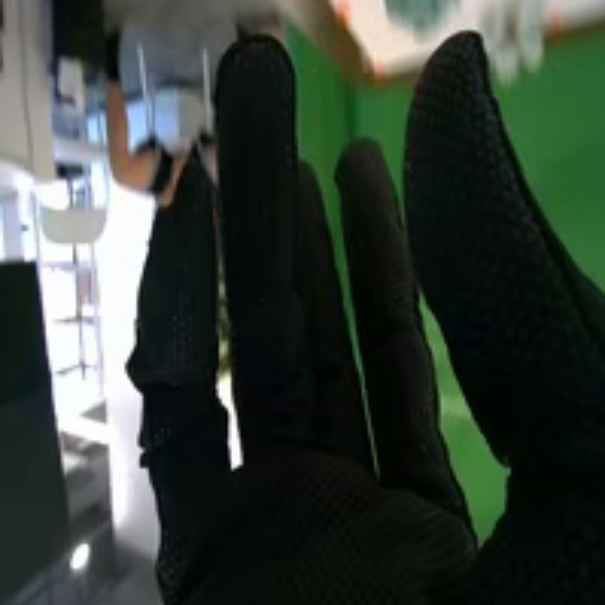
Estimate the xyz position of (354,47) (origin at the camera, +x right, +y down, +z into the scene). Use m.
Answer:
(0.043, -0.120, 0.286)

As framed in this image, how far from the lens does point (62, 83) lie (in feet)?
5.64

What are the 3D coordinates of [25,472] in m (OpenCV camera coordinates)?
(-0.535, 0.186, 0.684)

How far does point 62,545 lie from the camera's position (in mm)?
732

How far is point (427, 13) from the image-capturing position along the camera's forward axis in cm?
17.0

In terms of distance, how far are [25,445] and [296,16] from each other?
743mm

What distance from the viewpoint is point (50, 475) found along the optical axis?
2.360ft

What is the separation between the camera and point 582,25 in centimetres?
26.8

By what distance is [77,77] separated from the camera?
5.786ft

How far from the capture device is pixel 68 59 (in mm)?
1699

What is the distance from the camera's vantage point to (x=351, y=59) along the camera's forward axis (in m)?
0.30

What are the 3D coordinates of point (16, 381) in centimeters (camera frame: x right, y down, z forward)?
(-54.7, 8.6, 67.9)

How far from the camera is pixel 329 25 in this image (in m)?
0.26

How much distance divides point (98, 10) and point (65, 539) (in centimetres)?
162.7
